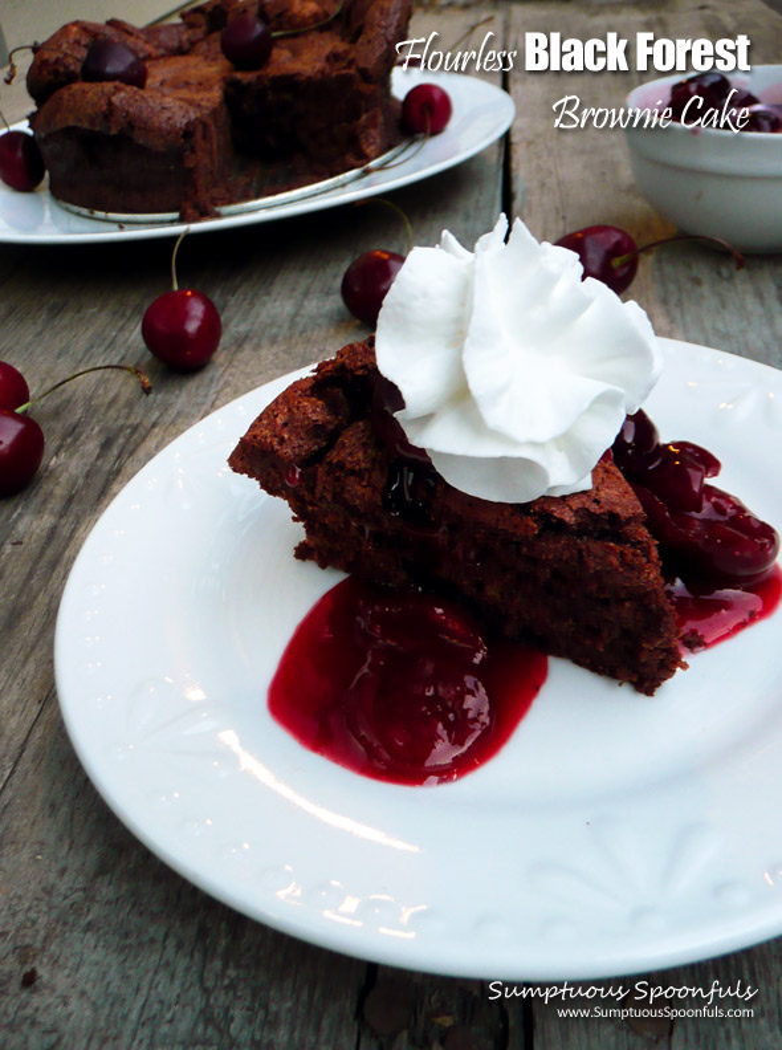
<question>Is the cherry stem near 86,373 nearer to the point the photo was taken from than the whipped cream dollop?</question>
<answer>no</answer>
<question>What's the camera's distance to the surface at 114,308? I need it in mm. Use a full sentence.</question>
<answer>In this image, the depth of the surface at 114,308 is roughly 420 mm.</answer>
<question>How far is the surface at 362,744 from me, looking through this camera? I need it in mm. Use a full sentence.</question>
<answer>The surface at 362,744 has a depth from the camera of 247 mm.</answer>
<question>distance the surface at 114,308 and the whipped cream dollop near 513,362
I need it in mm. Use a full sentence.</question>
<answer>The segment joining the surface at 114,308 and the whipped cream dollop near 513,362 has a length of 204 mm.</answer>
